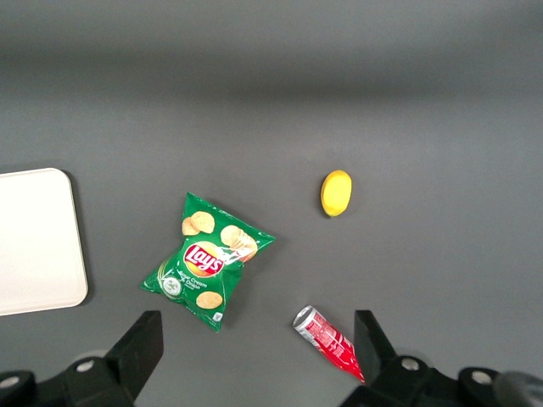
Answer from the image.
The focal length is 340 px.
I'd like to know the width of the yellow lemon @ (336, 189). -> 0.047 meters
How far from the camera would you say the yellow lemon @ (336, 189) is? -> 0.535 meters
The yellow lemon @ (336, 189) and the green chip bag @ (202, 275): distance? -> 0.256 meters
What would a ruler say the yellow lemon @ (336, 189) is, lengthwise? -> 0.073 meters
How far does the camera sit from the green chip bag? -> 0.542 meters
